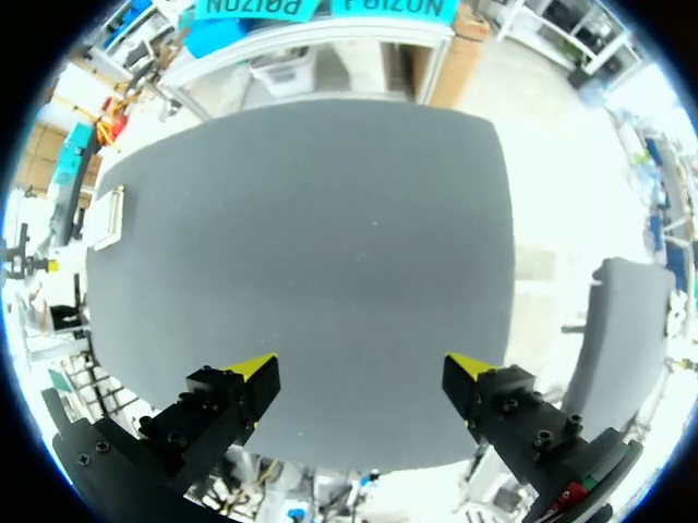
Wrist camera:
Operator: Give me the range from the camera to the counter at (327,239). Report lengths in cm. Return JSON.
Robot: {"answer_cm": 33.0}
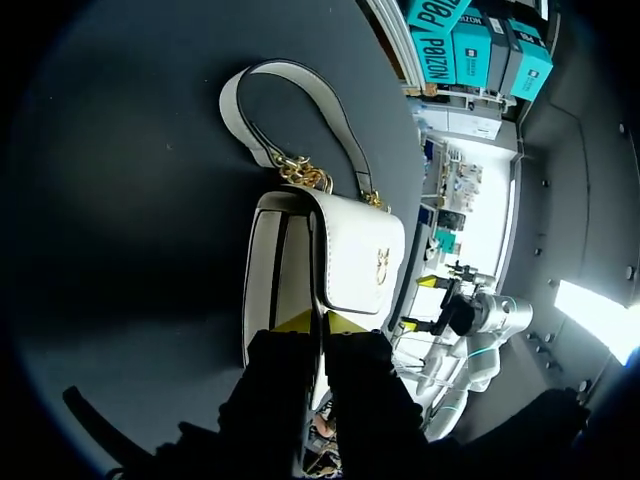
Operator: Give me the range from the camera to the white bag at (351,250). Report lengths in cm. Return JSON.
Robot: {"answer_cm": 13.2}
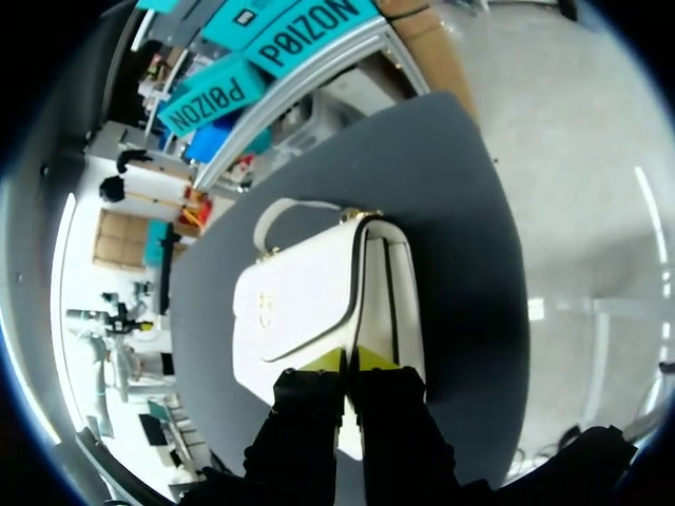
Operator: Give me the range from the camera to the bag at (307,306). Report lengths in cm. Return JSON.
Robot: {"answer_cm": 14.8}
